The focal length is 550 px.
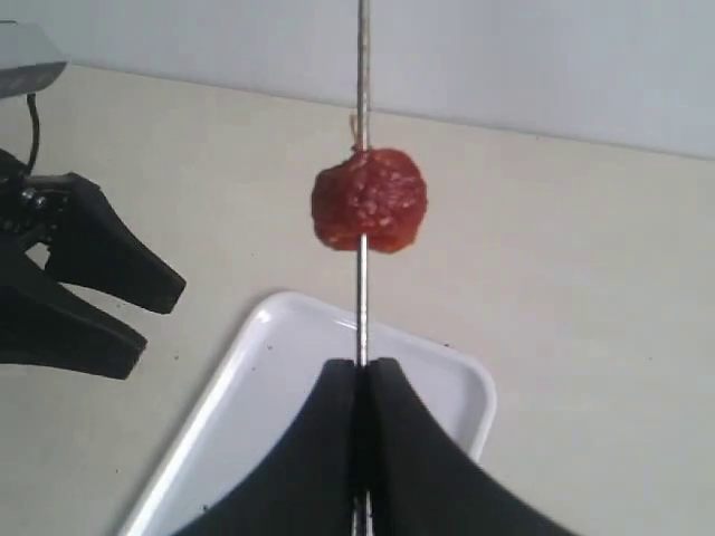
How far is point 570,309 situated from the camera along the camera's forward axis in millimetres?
371

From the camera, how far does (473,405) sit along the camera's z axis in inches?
13.87

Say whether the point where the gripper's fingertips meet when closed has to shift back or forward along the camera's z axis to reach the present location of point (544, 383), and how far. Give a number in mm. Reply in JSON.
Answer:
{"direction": "forward", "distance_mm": 231}

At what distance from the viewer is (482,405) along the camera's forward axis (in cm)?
34.8

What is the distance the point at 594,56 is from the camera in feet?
1.205

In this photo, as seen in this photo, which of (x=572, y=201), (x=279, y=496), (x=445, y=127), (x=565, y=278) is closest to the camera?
(x=279, y=496)

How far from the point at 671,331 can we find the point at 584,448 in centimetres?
9.3

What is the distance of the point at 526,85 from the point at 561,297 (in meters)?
0.162

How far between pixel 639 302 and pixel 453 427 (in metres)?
0.146

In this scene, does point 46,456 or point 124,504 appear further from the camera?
point 46,456

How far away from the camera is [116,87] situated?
653 mm

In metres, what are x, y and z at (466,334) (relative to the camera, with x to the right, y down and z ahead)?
(0.077, 0.060, 0.381)

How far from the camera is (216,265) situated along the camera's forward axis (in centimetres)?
47.4

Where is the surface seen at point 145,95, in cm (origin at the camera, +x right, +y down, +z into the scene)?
(-23.8, -17.2, 63.0)

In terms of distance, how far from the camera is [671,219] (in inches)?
15.12

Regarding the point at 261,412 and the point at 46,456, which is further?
the point at 46,456

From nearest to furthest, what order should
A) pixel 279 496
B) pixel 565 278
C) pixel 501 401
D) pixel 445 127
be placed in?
pixel 279 496 < pixel 501 401 < pixel 565 278 < pixel 445 127

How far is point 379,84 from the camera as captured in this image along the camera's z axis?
49.0 centimetres

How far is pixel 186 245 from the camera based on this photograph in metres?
0.496

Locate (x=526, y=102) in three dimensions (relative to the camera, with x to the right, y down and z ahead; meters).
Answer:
(0.134, -0.113, 0.432)

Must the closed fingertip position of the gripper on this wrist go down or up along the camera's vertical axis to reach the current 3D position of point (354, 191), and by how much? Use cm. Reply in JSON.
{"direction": "up", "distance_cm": 4.4}

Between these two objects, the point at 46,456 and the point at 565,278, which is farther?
the point at 46,456

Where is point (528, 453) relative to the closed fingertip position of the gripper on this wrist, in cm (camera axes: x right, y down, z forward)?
(10.2, 9.0, 21.3)

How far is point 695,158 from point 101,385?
48.4 centimetres

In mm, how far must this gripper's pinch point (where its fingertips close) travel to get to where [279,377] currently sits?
293

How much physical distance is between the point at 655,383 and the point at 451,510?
32.1cm

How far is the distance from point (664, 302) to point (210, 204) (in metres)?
0.376
